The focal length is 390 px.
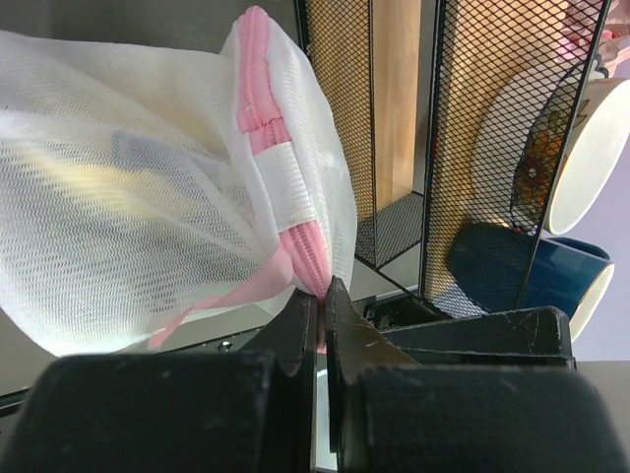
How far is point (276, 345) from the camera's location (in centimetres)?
8.4

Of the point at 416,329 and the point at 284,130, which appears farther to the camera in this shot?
the point at 416,329

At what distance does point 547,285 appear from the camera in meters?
0.29

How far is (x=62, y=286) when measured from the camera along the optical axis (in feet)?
0.44

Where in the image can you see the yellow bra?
(90, 188)

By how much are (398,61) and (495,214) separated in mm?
216

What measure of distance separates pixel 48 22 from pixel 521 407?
0.32 meters

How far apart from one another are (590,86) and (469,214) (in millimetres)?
129

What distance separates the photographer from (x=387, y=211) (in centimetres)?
51.9

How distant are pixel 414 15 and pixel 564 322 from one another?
375 millimetres

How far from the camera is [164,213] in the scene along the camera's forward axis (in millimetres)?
147

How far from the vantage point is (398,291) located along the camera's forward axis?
2.193 feet

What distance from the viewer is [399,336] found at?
187 millimetres

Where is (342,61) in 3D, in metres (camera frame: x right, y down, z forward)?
(0.019, -0.149, 0.326)

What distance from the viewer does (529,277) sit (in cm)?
30.5

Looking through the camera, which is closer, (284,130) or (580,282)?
(284,130)

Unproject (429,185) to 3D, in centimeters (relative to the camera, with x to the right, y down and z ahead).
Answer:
(8.7, -4.1, 30.6)

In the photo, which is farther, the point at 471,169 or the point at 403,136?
the point at 403,136

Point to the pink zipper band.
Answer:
(258, 109)
